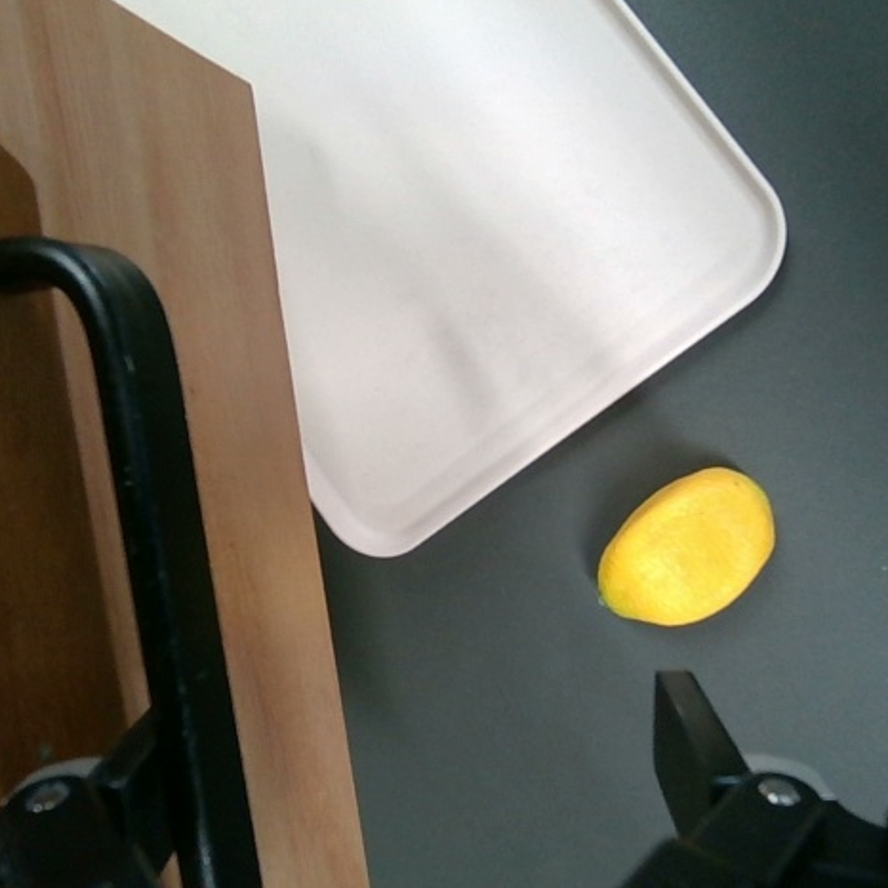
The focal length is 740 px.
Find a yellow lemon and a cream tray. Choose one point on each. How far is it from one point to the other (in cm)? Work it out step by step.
Yellow lemon: at (688, 547), depth ≈ 31.1 cm
Cream tray: at (488, 260), depth ≈ 35.6 cm
Offset in the image plane ≈ 15.7 cm
Depth offset = 35.6 - 31.1 = 4.5 cm
Straight-line distance = √(offset in the image plane² + depth offset²) = √(15.7² + 4.5²) = 16.3 cm
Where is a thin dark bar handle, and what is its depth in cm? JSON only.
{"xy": [147, 469], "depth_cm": 11.1}
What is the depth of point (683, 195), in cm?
32.6
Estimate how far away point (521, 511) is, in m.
0.37
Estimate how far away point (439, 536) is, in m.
0.39
